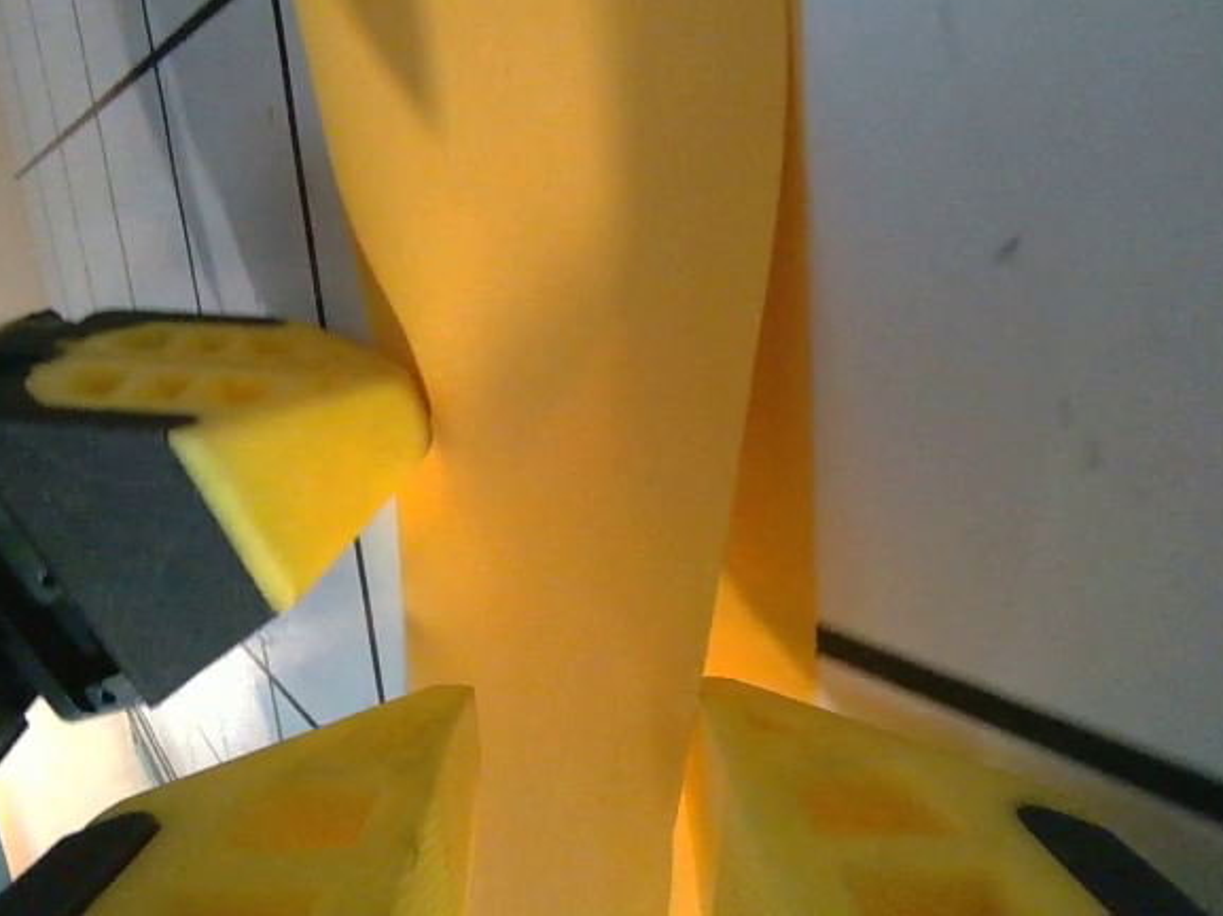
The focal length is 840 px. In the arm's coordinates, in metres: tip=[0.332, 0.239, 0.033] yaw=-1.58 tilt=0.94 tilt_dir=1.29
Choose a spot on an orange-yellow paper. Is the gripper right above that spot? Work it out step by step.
Orange-yellow paper: pixel (552, 73)
Where the gripper would land: (703, 664)
Error right in the picture: about -0.023 m
Error up in the picture: about 0.072 m
Picture right, in the arm's axes = (cos(yaw), sin(yaw)) = (cos(-1.58), sin(-1.58)) = (-0.009, -1.000)
Picture up, in the arm's axes = (-sin(yaw), cos(yaw)) = (1.000, -0.009)
Move = error right * picture right + error up * picture up = -0.023 * (-0.009, -1.000) + 0.072 * (1.000, -0.009) = (0.072, 0.022) m
Target = tip + move = (0.332, 0.239) + (0.072, 0.022) = (0.404, 0.261) m
Length of the move = sqrt(0.072^2 + 0.022^2) = 0.075 m
Lined up (within 0.02 m)? 0.075 >= 0.02, so no
